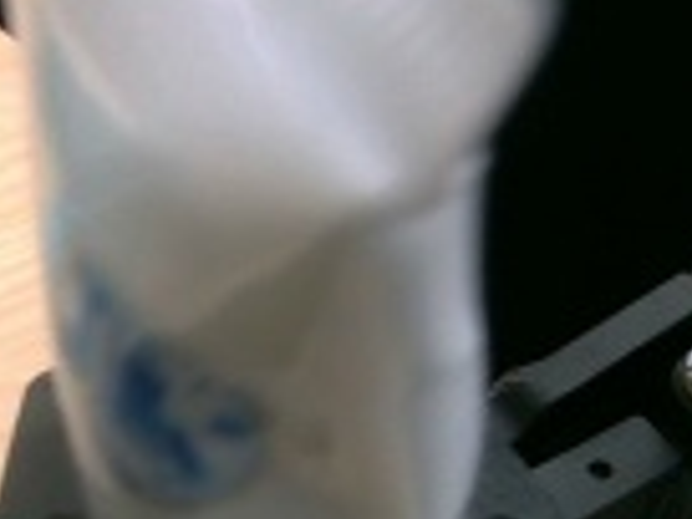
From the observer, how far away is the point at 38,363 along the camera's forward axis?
0.330m

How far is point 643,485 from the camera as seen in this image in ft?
0.547

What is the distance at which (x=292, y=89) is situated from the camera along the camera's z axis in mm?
63

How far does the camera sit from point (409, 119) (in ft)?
0.207

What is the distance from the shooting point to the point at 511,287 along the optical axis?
1.169 metres

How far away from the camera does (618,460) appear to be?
16.7 cm

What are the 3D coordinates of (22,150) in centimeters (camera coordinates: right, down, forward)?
(-13.3, -4.6, 44.6)

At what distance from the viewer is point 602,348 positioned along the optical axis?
17.9cm

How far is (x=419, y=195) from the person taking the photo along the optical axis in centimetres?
6.3

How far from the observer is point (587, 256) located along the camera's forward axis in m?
1.133
